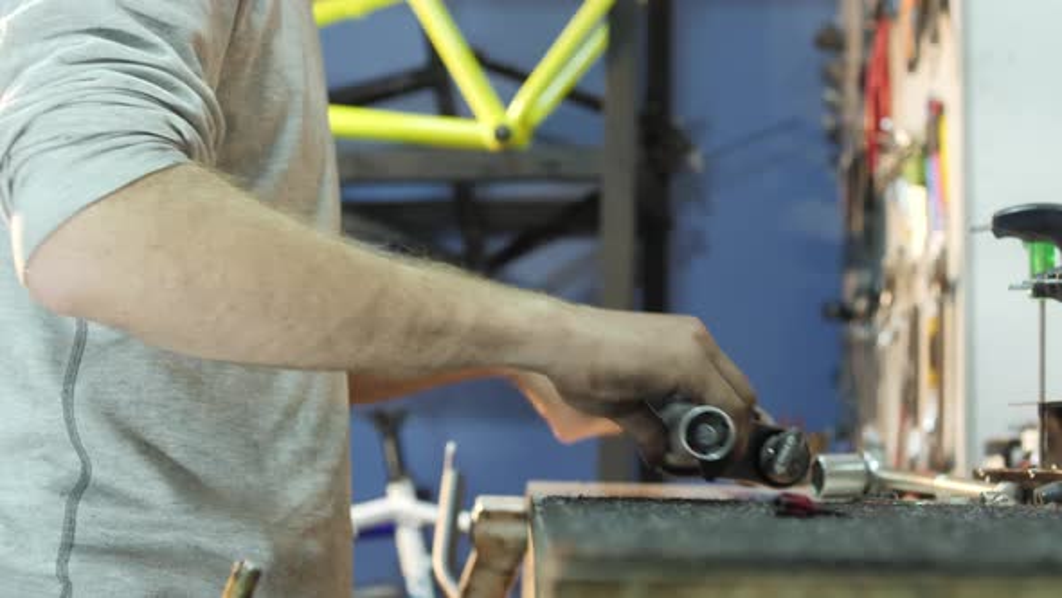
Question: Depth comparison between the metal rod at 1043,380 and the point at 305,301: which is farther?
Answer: the metal rod at 1043,380

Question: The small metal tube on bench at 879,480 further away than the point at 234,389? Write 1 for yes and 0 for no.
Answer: 1

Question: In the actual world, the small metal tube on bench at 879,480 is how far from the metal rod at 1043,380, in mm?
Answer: roughly 114 millimetres

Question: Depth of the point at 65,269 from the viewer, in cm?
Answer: roughly 77.5 centimetres

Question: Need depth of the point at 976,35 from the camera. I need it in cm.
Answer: roughly 139.4 centimetres

